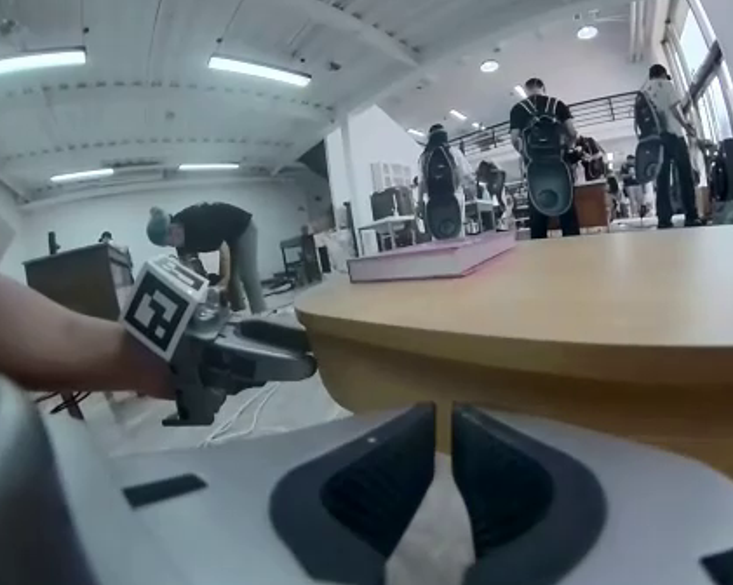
I want to know how far the spot at [484, 33] is from the camera. 6 feet.
Which one is closer to the lens, the spot at [364, 72] or the spot at [333, 162], in this image? The spot at [364, 72].
Tell me by how much the spot at [267, 105] is farther from the camera than the spot at [268, 352]. 11 feet.
From this vantage point, how far off is the spot at [253, 96]? 11 feet.
Tell me how far into the scene the spot at [281, 82] sits, measured from the camera. 10 feet.
